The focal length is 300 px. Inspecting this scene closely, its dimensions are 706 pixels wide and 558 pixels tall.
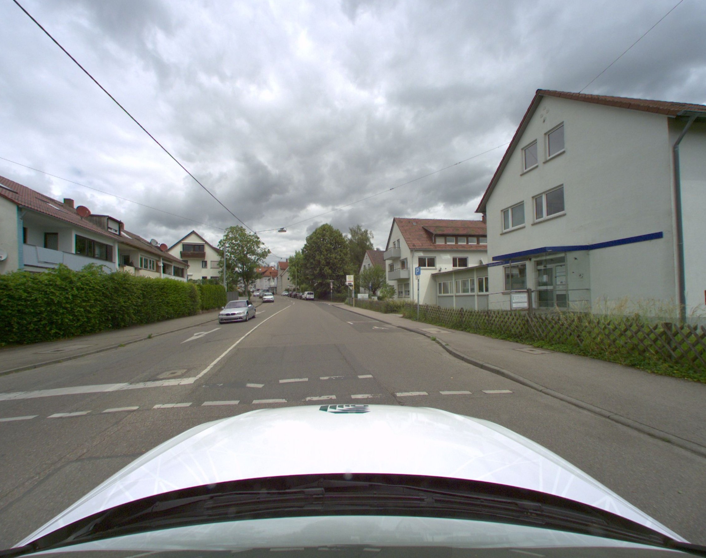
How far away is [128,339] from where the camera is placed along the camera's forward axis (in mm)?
11724

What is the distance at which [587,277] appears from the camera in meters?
12.7

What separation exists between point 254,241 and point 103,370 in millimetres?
45307

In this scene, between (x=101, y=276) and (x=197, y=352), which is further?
(x=101, y=276)

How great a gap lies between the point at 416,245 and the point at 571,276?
69.3 feet

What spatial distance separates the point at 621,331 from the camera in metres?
6.29

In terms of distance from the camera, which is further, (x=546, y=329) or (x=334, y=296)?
(x=334, y=296)

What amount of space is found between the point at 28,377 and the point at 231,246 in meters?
44.4

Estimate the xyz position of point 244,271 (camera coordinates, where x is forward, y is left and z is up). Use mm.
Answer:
(49267, 18161, 1187)

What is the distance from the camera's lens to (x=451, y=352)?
7.82 metres

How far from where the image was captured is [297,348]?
8301 millimetres

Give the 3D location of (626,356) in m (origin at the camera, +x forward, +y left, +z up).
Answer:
(6.17, -5.41, -1.53)

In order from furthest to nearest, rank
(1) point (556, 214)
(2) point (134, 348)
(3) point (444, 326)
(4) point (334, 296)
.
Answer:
(4) point (334, 296), (1) point (556, 214), (3) point (444, 326), (2) point (134, 348)

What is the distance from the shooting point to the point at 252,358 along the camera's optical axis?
7094 mm

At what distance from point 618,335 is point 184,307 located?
23348mm

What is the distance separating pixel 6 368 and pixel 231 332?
22.0 feet

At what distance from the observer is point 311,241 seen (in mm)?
62857

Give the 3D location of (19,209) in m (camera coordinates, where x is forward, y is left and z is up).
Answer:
(14.95, 17.32, 3.55)

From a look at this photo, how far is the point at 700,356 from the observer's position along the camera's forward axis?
5.19 m

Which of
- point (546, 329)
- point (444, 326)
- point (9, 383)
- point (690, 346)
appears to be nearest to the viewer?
point (690, 346)

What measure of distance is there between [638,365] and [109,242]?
3058 centimetres

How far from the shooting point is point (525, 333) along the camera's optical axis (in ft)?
28.8

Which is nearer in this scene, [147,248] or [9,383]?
[9,383]
